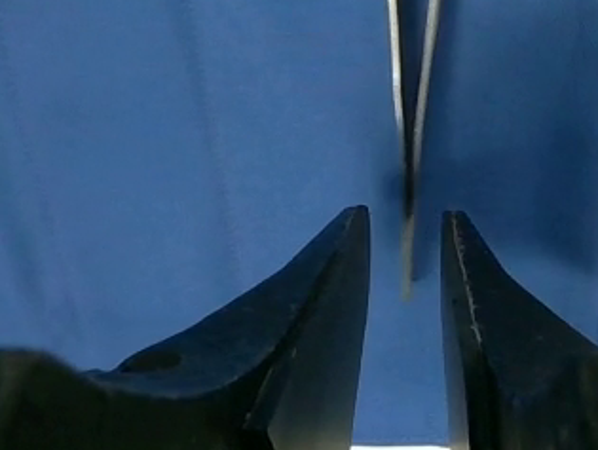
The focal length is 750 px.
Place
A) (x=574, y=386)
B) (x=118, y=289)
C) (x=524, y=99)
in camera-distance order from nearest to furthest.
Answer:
(x=574, y=386), (x=524, y=99), (x=118, y=289)

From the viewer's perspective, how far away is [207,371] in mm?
77

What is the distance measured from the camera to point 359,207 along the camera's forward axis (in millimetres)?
159

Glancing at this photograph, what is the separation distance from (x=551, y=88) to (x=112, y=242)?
10.8cm

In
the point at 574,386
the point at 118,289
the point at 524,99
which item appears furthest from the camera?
the point at 118,289

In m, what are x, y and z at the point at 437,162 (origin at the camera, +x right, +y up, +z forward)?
(0.030, 0.013, 0.159)

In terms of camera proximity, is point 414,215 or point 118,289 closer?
point 414,215

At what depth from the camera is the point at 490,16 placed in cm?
14.0

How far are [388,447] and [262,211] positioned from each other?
77 mm

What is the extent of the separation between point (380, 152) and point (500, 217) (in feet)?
0.100

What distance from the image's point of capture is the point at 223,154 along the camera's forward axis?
0.555ft

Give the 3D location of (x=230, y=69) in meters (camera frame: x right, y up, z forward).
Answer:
(-0.014, 0.033, 0.158)

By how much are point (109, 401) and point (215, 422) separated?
1.4 cm

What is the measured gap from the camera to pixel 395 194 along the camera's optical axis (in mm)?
165

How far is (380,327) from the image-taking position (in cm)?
18.5

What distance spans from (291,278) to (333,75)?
59mm

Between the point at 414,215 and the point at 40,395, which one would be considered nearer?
the point at 40,395

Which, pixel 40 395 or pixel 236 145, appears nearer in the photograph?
pixel 40 395

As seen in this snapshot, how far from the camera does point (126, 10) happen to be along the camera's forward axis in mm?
156

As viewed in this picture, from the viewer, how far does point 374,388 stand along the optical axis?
19.5 centimetres

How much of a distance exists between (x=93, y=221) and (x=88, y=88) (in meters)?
0.033

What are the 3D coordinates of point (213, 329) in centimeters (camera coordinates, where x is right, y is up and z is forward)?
(-1.0, -1.2, 9.3)

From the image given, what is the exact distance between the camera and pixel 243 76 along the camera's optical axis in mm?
158
